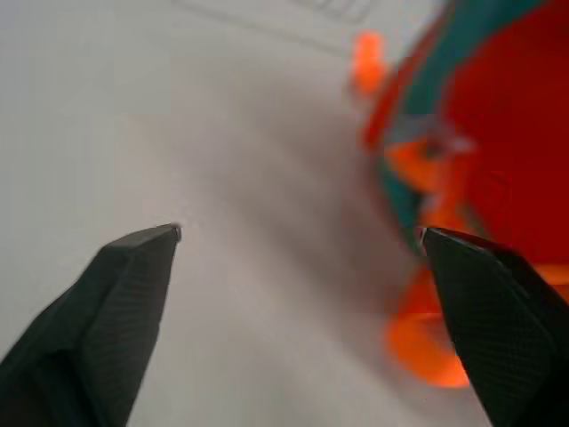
The point at (x=109, y=285) sits 6.3 cm from the camera.
The distance between the lens and the point at (x=508, y=320) is 6.5 cm.
From the lens, the point at (x=313, y=355) is about 15.9 cm away.
The distance from the camera to the point at (x=485, y=271) is 7.2 cm.
From the viewpoint of this photo, the point at (x=471, y=346) is 7.7 cm away.
Ranking the point at (x=92, y=292) and the point at (x=259, y=228) by depth, the farther comes out as the point at (x=259, y=228).
